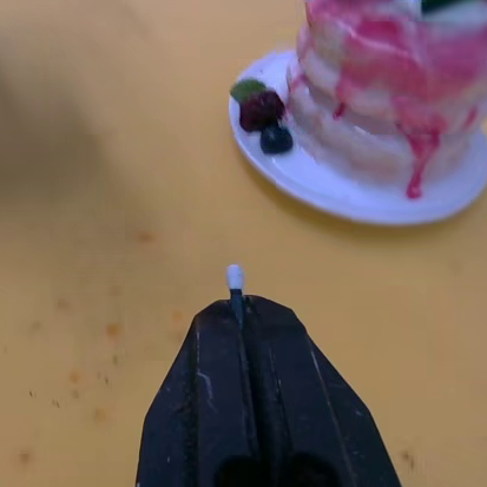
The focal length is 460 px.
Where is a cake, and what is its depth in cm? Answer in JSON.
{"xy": [393, 83], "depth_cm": 15.6}
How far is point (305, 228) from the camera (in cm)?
18.6
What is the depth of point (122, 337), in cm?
15.2
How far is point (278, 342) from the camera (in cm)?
7.5
